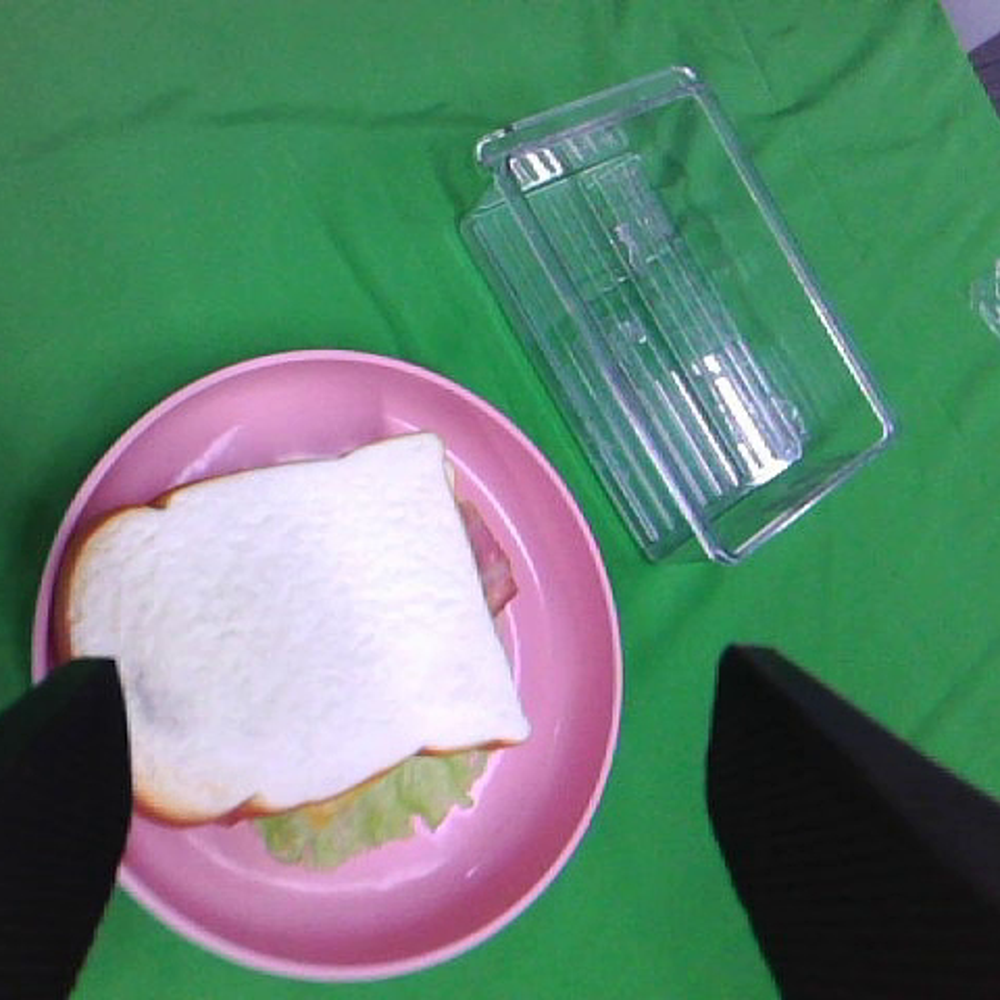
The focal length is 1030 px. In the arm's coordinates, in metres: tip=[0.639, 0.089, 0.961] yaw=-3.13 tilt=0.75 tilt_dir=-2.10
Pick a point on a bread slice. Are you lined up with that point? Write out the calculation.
Bread slice: pixel (292, 623)
Spot straight below the gripper: (71, 724)
Error right in the picture ~ 0.051 m
Error up in the picture ~ 0.029 m
Picture right, in the arm's axes = (cos(yaw), sin(yaw)) = (cos(-3.13), sin(-3.13)) = (-1.000, -0.012)
Picture up, in the arm's axes = (-sin(yaw), cos(yaw)) = (0.012, -1.000)
Move = error right * picture right + error up * picture up = 0.051 * (-1.000, -0.012) + 0.029 * (0.012, -1.000) = (-0.051, -0.030) m
New position = tip + move = (0.639, 0.089) + (-0.051, -0.030) = (0.588, 0.059) m
Distance to move = sqrt((-0.051)**2 + (-0.030)**2) = 0.059 m
Lined up (within 0.02 m)? 0.059 >= 0.02, so no
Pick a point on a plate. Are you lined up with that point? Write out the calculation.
Plate: pixel (409, 905)
Spot straight below the gripper: (71, 724)
Error right in the picture ~ 0.110 m
Error up in the picture ~ -0.056 m
Picture right, in the arm's axes = (cos(yaw), sin(yaw)) = (cos(-3.13), sin(-3.13)) = (-1.000, -0.012)
Picture up, in the arm's axes = (-sin(yaw), cos(yaw)) = (0.012, -1.000)
Move = error right * picture right + error up * picture up = 0.110 * (-1.000, -0.012) + (-0.056) * (0.012, -1.000) = (-0.111, 0.055) m
New position = tip + move = (0.639, 0.089) + (-0.111, 0.055) = (0.528, 0.144) m
Distance to move = sqrt((-0.111)**2 + 0.055**2) = 0.124 m
Lined up (within 0.02 m)? 0.124 >= 0.02, so no
